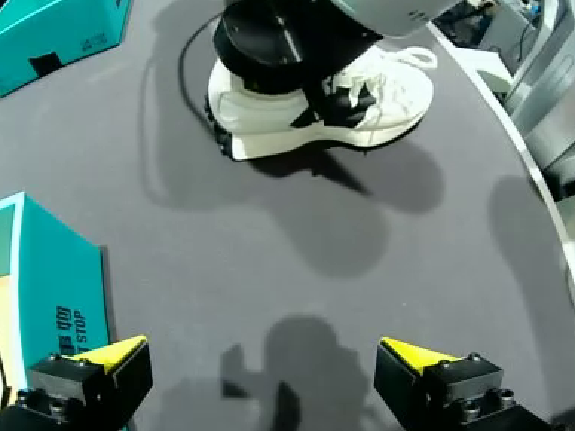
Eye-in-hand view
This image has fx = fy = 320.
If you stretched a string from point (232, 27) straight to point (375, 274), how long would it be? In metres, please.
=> 0.263 metres.
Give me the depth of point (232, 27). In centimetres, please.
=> 19.1 centimetres.
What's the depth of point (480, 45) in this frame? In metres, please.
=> 0.994 metres.
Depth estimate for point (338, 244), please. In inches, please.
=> 12.8 inches.
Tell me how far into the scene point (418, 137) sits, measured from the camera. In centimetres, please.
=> 39.6 centimetres.
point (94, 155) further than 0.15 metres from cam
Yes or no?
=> Yes.
